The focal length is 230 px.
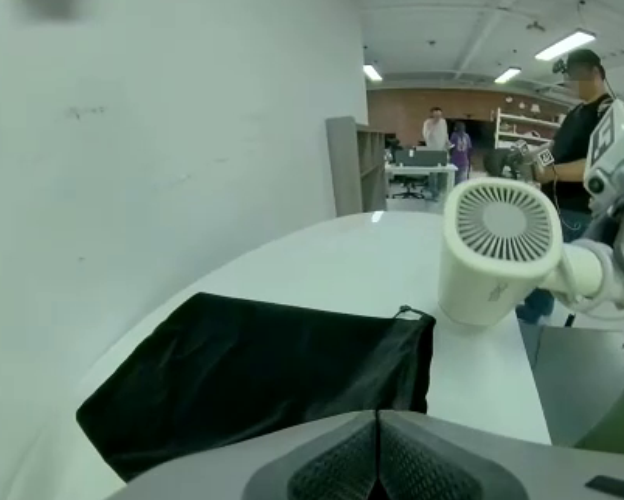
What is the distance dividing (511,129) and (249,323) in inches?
213.16

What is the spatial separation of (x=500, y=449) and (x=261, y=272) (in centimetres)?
42.7

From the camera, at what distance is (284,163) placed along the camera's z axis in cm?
82.4

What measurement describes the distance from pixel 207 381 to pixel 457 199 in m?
0.274

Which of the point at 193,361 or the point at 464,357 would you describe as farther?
the point at 193,361

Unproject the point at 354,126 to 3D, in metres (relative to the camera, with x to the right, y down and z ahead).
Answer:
(0.179, -0.597, 1.090)

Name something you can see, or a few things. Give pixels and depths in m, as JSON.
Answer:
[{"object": "black cloth bag", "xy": [250, 368], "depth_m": 0.223}]

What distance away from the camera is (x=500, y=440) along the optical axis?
4.4 cm

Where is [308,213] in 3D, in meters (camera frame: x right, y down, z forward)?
(-0.017, -0.148, 0.983)

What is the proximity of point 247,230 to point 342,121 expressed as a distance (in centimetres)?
76.3

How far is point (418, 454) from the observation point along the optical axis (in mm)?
57

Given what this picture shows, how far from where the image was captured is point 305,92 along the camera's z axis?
0.924m

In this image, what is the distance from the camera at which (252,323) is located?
0.287 metres

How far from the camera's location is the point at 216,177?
558mm

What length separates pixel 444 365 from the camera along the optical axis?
0.179 m

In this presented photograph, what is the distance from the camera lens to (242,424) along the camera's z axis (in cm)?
16.9

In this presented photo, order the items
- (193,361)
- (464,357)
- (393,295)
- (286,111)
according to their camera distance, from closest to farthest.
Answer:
(464,357)
(193,361)
(393,295)
(286,111)

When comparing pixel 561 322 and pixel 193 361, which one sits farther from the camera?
pixel 561 322
